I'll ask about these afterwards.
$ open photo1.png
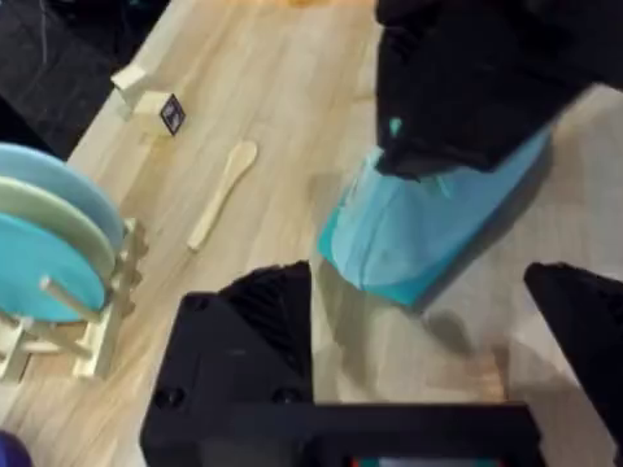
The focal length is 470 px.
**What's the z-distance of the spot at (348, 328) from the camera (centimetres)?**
30.7

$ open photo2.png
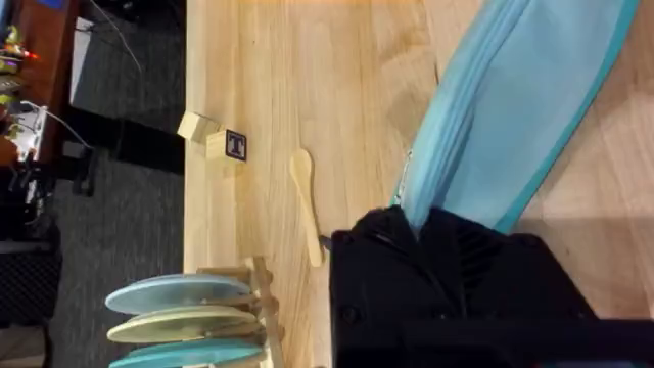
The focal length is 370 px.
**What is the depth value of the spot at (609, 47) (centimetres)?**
21.4

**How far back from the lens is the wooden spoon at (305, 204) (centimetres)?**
34.1

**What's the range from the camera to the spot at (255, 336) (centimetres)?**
32.5

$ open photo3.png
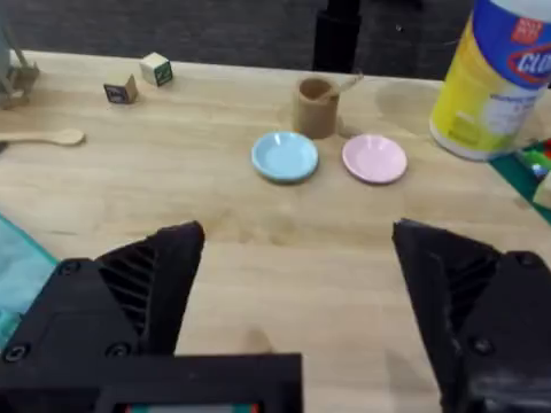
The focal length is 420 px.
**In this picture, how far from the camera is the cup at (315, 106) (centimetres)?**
49.8

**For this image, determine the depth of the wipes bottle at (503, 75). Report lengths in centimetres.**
42.6

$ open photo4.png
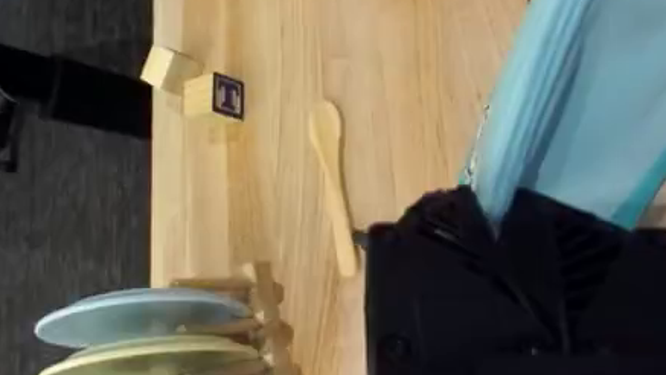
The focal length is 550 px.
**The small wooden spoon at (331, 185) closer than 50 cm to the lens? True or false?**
true

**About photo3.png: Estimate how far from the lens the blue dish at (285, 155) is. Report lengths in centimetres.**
50.8

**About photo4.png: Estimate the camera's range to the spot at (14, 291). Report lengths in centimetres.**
234.2

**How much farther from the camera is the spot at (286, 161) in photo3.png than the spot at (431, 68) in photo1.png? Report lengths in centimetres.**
34.0

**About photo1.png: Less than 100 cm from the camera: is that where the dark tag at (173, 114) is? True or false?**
true

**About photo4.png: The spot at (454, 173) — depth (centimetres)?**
29.8

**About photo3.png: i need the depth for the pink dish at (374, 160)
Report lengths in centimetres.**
51.1

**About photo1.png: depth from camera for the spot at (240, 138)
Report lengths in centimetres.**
42.9

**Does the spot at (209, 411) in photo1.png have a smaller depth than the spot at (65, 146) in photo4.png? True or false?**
true

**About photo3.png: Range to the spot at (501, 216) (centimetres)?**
47.1

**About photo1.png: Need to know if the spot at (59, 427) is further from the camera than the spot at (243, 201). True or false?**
false

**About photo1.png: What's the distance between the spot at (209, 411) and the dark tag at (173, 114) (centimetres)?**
38.8

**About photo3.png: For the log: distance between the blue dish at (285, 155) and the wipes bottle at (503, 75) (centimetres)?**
25.2

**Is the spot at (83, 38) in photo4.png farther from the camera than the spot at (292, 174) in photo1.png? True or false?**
true

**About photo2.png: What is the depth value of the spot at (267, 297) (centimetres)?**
34.5

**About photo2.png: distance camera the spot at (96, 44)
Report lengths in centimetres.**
274.4

